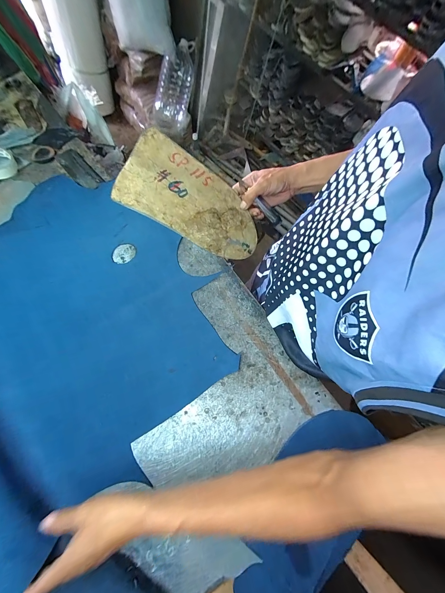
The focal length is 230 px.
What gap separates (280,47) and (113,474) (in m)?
1.806

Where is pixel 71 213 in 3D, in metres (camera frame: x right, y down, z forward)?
(-0.344, -0.185, 0.529)

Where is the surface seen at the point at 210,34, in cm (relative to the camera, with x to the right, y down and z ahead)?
(-6.9, -140.5, 131.5)

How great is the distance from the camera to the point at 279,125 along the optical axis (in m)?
1.471

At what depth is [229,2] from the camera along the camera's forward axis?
1198 millimetres

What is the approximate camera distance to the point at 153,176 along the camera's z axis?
42.1cm

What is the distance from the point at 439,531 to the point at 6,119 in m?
1.143

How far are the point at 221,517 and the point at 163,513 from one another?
68 millimetres

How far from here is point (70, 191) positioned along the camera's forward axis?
536mm

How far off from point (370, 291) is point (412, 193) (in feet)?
0.264

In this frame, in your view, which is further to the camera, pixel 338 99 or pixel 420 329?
pixel 338 99

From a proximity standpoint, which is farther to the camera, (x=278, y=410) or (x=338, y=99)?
(x=338, y=99)

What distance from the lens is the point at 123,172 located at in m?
0.406

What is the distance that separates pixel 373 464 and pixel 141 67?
211.1 centimetres

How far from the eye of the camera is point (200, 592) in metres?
0.344

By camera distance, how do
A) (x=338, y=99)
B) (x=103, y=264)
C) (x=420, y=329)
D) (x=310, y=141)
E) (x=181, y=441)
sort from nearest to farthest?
(x=420, y=329)
(x=181, y=441)
(x=103, y=264)
(x=338, y=99)
(x=310, y=141)

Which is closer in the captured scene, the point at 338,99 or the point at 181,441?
the point at 181,441

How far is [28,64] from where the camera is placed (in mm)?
747

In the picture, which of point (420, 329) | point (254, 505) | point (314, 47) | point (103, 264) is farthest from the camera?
point (314, 47)

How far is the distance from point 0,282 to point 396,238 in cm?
67.2

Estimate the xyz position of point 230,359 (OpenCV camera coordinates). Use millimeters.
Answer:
(15, 129, 459)

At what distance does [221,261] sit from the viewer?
20.38 inches

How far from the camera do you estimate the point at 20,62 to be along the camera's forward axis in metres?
0.723
